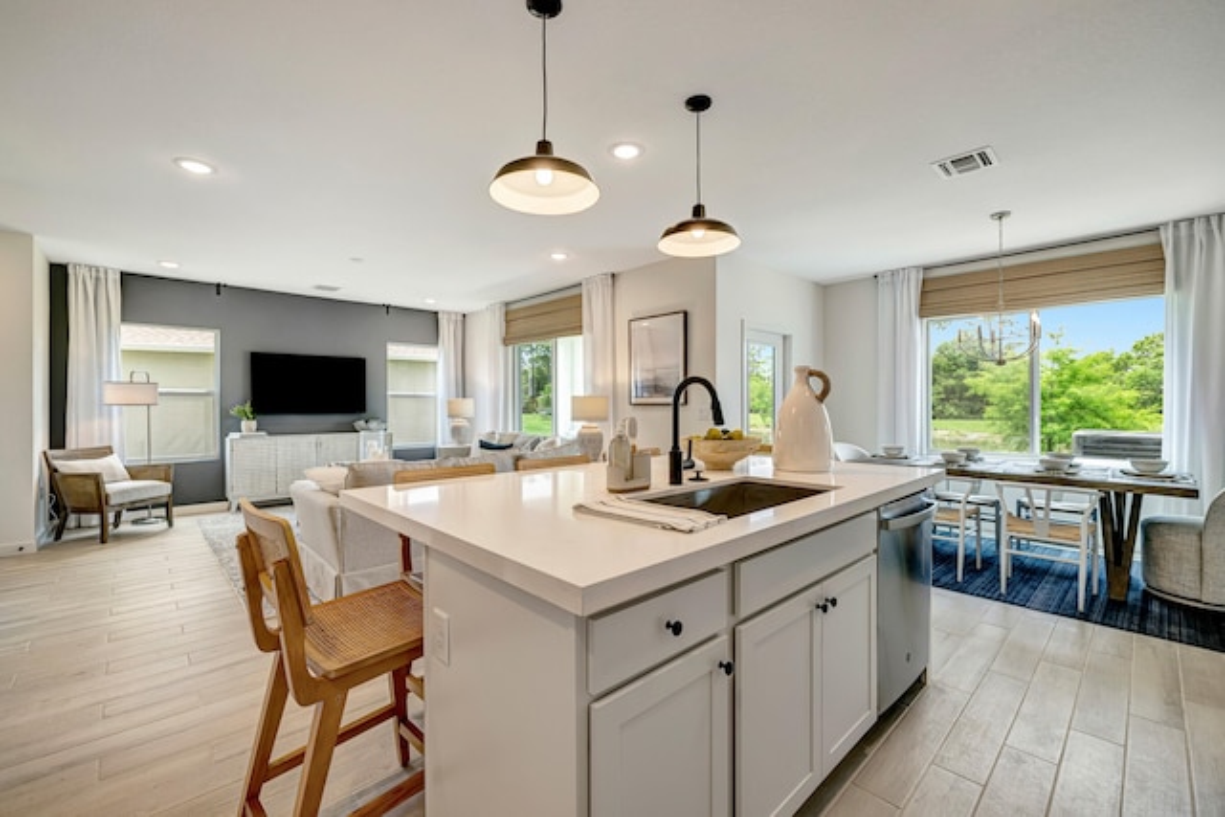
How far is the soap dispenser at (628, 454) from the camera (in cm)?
168.6
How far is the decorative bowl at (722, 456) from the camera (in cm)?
213.1
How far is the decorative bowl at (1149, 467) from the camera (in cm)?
318.0
